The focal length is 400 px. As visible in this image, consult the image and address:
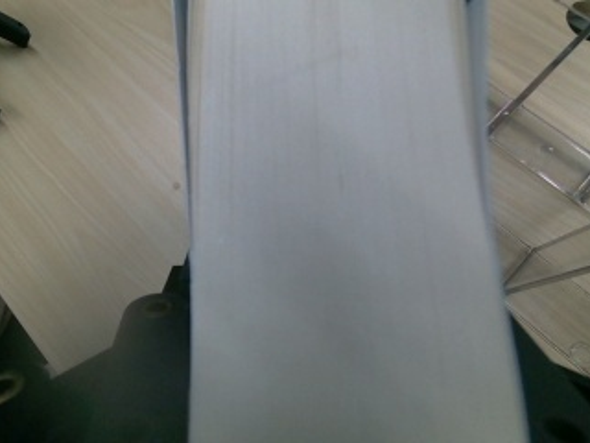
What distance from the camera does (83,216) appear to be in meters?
0.30

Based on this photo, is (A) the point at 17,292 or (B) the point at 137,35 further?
(B) the point at 137,35

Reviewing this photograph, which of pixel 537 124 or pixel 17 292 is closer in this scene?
pixel 17 292

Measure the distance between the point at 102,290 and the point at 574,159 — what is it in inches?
14.58

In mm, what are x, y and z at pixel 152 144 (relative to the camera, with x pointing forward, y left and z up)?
(322, 118, 63)

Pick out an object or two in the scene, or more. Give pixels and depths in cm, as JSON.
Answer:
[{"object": "rack", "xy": [576, 174], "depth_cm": 32.3}]

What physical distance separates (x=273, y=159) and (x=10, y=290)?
0.30 meters

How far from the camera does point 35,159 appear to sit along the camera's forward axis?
0.31m

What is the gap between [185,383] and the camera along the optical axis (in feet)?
0.20

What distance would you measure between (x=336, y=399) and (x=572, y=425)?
31mm

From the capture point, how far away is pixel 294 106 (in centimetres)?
7.7

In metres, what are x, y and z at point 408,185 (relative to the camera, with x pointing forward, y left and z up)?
(0.074, -0.020, 0.006)

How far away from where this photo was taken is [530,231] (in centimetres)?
30.7

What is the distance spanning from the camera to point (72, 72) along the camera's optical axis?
1.122 ft

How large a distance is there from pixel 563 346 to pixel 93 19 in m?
0.47

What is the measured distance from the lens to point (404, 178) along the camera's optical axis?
0.243 feet

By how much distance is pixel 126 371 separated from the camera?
6.1 centimetres

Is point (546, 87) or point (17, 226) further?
point (546, 87)
